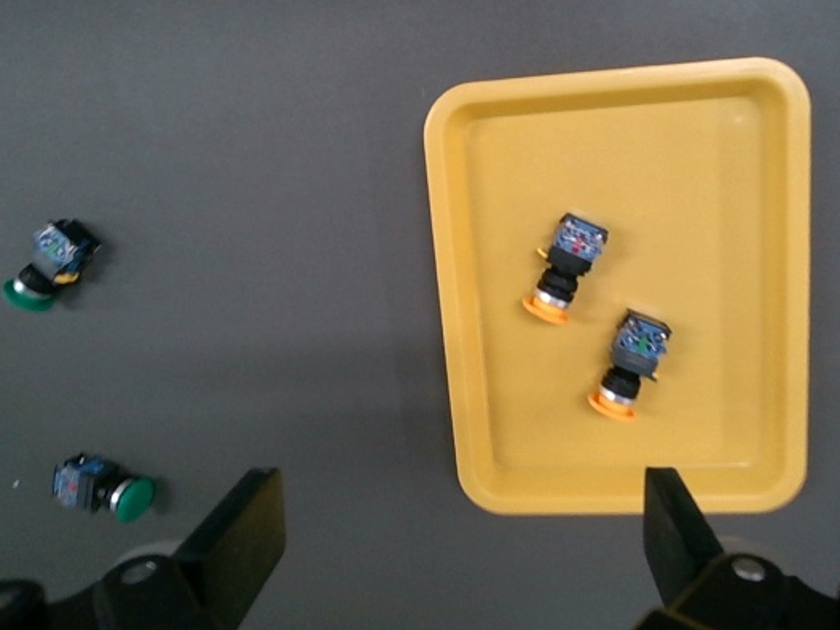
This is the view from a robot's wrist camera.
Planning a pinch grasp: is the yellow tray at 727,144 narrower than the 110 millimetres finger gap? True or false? False.
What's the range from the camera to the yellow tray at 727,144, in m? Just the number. 0.45
